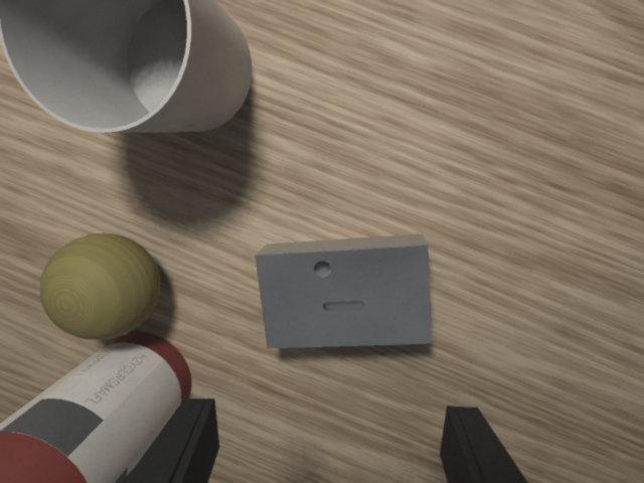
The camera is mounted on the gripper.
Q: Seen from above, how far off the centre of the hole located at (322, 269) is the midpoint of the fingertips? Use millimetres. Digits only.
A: 22
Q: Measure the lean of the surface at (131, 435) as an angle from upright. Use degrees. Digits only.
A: 0
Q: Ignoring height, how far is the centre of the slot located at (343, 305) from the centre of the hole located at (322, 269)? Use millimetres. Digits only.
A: 22
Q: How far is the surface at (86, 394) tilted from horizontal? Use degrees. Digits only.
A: 90
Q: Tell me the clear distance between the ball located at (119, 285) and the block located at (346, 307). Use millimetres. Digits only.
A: 56
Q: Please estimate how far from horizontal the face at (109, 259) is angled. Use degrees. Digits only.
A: 61
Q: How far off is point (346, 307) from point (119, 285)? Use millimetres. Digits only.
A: 113
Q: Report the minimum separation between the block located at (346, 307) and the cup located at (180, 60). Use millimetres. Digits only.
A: 68
